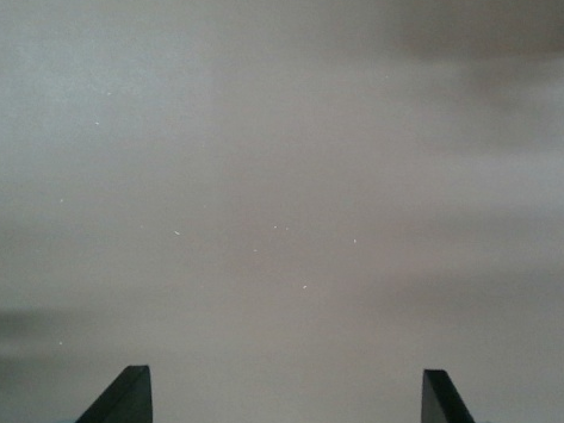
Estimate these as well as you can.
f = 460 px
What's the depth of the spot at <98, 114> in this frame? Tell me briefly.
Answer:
In camera coordinates, the spot at <98, 114> has a depth of 510 mm.
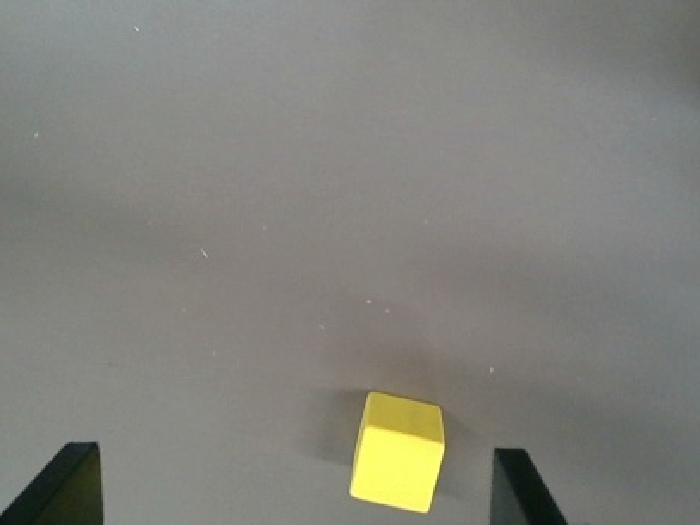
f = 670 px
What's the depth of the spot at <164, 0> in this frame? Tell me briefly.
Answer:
In camera coordinates, the spot at <164, 0> has a depth of 390 mm.
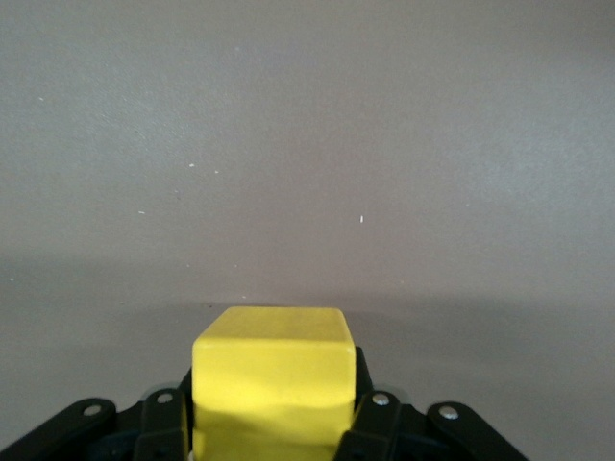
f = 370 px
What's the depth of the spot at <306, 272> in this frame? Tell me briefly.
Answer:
In camera coordinates, the spot at <306, 272> has a depth of 191 mm.
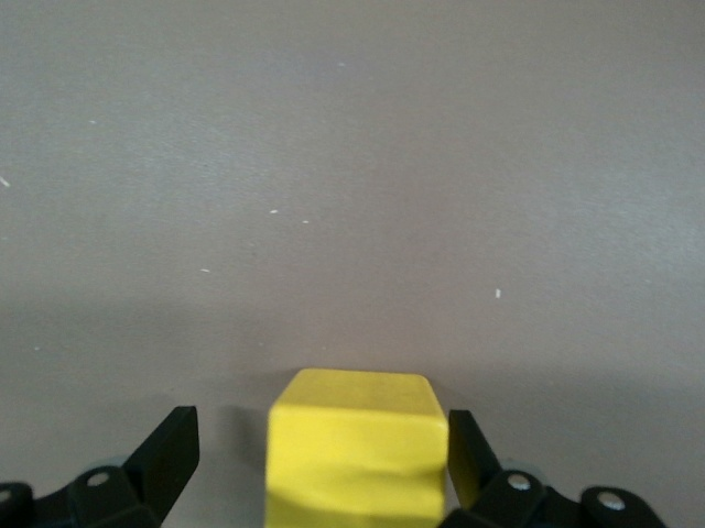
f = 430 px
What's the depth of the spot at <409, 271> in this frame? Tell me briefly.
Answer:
In camera coordinates, the spot at <409, 271> has a depth of 161 mm.
